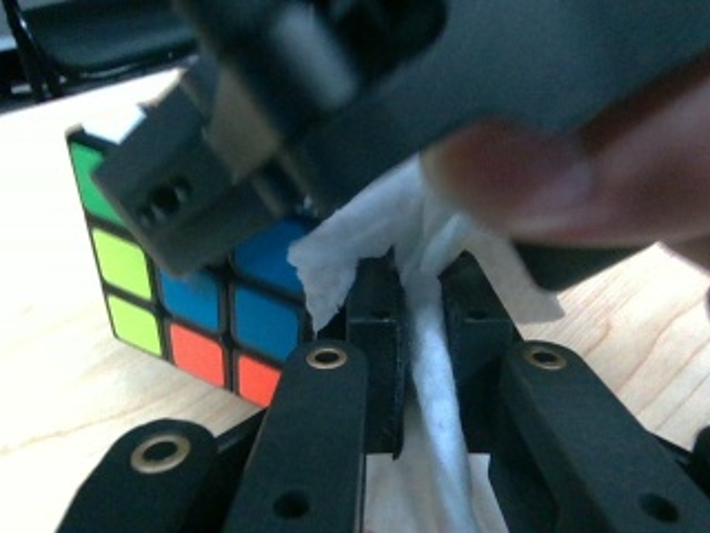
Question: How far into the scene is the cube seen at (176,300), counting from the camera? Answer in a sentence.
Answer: The cube seen at (176,300) appears at a camera distance of 6 inches.

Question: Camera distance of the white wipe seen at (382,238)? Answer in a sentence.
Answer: The estimated depth of the white wipe seen at (382,238) from the camera is 4 inches.

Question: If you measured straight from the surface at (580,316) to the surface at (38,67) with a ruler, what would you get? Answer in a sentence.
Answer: From the surface at (580,316) to the surface at (38,67) it is 44 inches.

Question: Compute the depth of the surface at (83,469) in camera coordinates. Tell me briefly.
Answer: The camera depth at the surface at (83,469) is 6 inches.

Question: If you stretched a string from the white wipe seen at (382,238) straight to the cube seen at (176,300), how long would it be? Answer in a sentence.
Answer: The Euclidean distance from the white wipe seen at (382,238) to the cube seen at (176,300) measures 3 inches.

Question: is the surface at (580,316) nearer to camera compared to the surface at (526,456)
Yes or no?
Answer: No.

